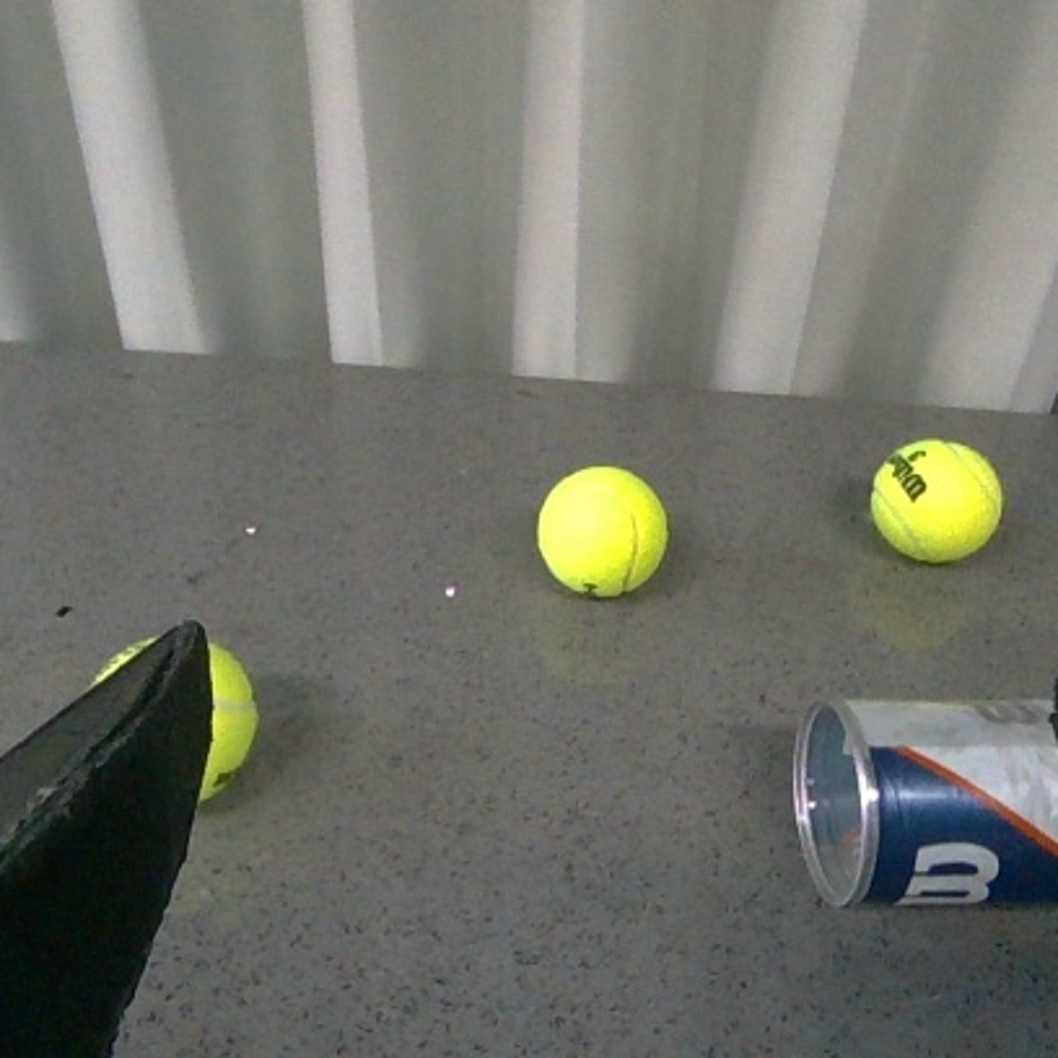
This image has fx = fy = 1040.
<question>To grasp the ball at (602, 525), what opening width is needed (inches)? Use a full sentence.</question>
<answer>The width across the ball at (602, 525) works out to 3 inches.</answer>
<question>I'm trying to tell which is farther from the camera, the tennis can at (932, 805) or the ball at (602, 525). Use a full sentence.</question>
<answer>Ranking the tennis can at (932, 805) and the ball at (602, 525) by depth, the farther comes out as the ball.</answer>
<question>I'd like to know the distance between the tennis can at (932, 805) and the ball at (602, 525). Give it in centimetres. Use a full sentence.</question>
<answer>Measured point to point, the tennis can at (932, 805) and the ball at (602, 525) are 24 centimetres apart.</answer>
